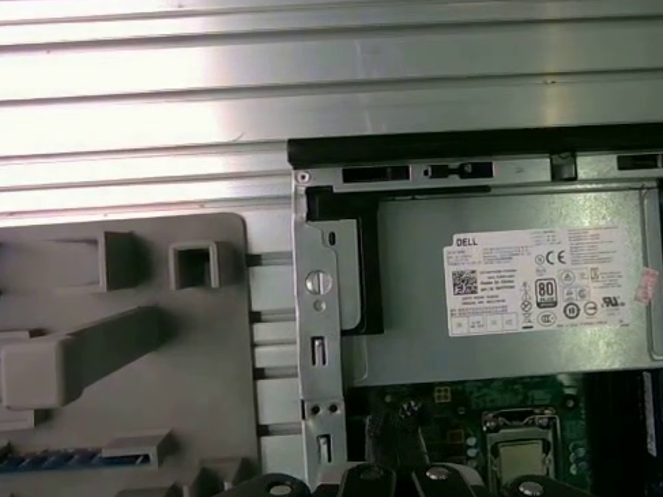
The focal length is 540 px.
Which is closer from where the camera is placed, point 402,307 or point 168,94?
point 402,307

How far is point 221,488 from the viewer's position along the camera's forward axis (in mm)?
363

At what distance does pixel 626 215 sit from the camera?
22.0cm

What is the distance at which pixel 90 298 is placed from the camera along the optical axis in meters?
0.380

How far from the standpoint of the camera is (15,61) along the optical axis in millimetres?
389

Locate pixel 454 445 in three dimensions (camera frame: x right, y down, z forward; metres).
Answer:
(0.082, 0.132, 0.360)

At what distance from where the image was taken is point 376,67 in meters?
0.380

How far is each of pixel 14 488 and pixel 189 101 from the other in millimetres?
292

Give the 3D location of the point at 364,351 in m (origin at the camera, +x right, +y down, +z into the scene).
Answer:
(0.014, 0.043, 0.224)

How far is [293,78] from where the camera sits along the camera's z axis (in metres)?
0.382

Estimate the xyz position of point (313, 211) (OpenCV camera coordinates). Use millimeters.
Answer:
(-7, -15, 214)

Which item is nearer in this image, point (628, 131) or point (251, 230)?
point (628, 131)

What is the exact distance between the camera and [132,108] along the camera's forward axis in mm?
386

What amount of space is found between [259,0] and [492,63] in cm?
17.3

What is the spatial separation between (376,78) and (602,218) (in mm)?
210

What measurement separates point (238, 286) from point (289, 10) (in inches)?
7.87

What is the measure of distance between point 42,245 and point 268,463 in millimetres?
218

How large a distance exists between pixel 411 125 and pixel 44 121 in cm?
26.2

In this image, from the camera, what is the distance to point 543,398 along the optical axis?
1.186 feet

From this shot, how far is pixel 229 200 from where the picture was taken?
1.261 feet

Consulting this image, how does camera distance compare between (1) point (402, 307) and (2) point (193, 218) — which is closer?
(1) point (402, 307)
